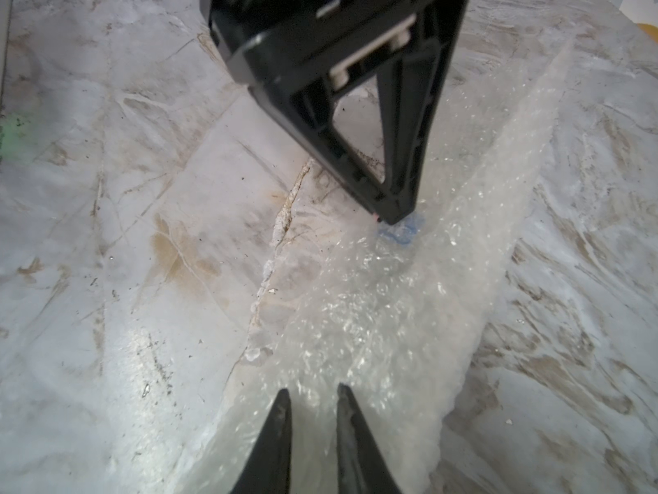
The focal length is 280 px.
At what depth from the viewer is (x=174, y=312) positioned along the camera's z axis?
6.22 inches

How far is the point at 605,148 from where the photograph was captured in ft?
0.909

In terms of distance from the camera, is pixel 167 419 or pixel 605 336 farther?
pixel 605 336

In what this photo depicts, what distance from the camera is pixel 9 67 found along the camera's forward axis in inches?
8.12

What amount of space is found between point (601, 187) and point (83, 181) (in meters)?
0.413

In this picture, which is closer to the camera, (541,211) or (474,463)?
(474,463)

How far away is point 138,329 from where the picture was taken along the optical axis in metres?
0.152

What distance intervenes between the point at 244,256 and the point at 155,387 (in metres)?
0.082

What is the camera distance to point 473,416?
164mm

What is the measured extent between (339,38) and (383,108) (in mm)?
49

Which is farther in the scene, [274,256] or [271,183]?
[271,183]

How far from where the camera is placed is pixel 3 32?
219 millimetres

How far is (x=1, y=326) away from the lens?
141 millimetres

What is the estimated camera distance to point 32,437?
126 millimetres

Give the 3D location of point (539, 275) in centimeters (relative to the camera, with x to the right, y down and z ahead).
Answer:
(15.2, 1.9, 20.9)

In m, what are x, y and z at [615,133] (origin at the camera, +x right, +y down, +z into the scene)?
(0.283, -0.105, 0.289)

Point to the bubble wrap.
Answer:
(396, 320)

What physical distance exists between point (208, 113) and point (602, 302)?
0.324m
